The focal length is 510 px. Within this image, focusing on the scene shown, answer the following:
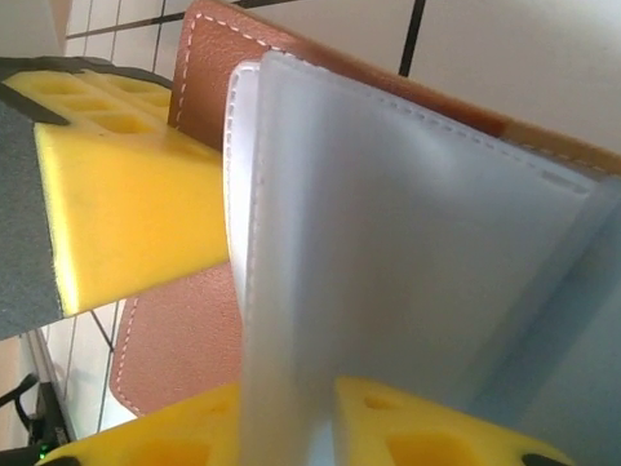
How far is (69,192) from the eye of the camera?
0.281 ft

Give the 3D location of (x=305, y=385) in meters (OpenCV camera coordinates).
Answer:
(-0.001, 0.026, 0.087)

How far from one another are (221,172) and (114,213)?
0.020 m

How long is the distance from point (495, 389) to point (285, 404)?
4.2 cm

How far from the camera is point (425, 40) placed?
12.4cm

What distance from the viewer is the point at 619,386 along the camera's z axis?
8.5 cm

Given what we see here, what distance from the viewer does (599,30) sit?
9.2 cm

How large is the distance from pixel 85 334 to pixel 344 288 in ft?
1.084

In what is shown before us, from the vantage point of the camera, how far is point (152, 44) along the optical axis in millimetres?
289

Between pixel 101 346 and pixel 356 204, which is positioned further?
pixel 101 346

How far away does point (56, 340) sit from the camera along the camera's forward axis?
0.462 meters

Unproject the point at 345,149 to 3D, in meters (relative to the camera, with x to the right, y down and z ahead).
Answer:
(0.006, -0.015, 0.092)

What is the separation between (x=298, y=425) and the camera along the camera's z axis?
0.278 ft

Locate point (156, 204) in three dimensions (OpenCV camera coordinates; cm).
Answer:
(-2.8, -0.5, 9.0)

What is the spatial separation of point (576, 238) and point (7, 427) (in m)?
0.758

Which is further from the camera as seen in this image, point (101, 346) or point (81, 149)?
point (101, 346)

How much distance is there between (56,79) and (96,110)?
2.0 centimetres

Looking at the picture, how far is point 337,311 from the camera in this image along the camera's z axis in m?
0.095

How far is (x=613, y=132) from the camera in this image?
89mm
